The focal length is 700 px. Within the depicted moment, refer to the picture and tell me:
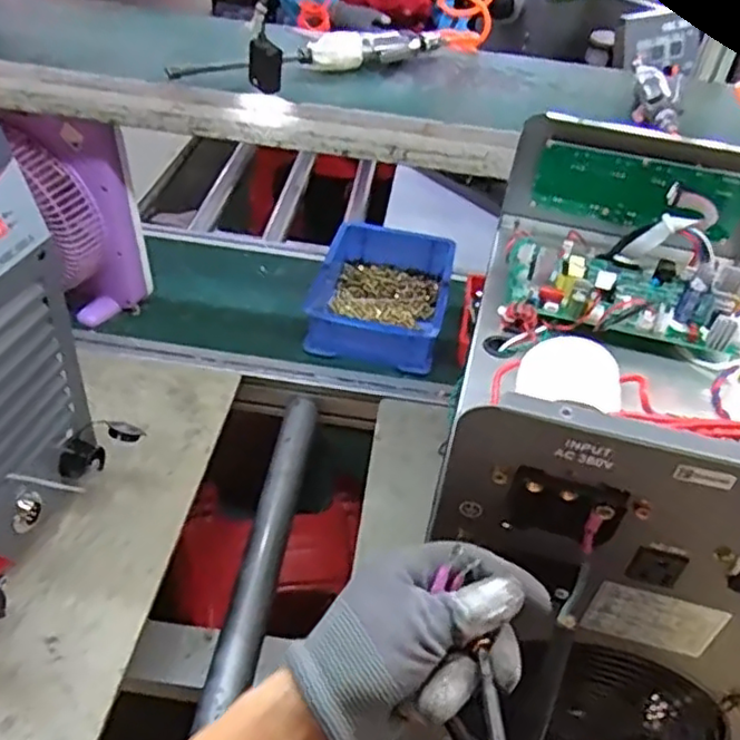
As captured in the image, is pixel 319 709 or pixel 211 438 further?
pixel 211 438

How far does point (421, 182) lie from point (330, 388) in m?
0.738

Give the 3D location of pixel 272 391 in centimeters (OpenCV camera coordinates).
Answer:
(-14.9, 3.3, 107.3)

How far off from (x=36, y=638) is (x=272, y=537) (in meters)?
0.278

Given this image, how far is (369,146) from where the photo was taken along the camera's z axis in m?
0.855

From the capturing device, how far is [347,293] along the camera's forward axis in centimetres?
121.4

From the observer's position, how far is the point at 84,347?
3.489 feet

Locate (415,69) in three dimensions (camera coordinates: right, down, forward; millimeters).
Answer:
(61, -403, 946)

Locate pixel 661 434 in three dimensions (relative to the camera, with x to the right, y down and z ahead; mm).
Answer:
(148, 33, 358)

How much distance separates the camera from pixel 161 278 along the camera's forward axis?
1177mm

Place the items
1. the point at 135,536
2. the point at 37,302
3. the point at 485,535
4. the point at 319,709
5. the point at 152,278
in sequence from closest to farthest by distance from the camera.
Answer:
the point at 319,709 → the point at 485,535 → the point at 37,302 → the point at 135,536 → the point at 152,278

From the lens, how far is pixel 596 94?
0.944 meters

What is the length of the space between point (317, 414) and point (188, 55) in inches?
21.52

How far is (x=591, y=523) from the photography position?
1.263 feet

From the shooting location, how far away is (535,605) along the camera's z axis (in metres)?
0.345

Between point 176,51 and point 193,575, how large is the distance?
0.842 meters

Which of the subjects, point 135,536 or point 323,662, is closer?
point 323,662

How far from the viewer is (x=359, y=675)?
322 mm

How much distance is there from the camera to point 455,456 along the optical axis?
38.8 centimetres

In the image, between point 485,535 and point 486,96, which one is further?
point 486,96

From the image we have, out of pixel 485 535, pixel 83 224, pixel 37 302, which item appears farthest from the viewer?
pixel 83 224

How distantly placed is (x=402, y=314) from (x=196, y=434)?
0.413 meters

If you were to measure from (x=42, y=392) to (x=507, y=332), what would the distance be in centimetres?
46.7
